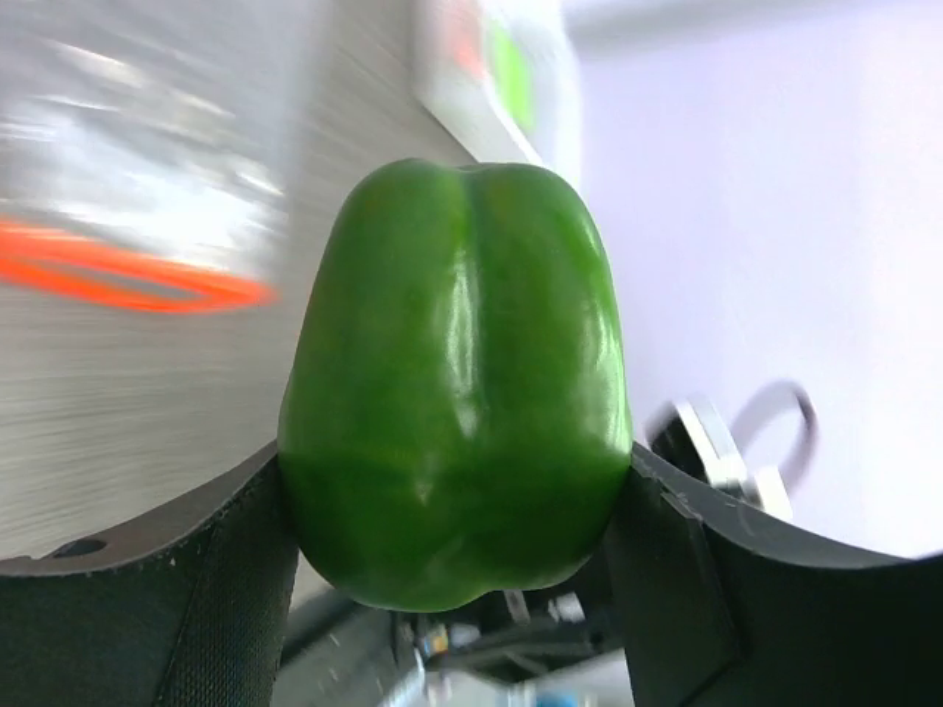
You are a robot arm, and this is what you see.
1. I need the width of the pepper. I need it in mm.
62 millimeters.
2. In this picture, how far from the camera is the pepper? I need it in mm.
98 millimeters.
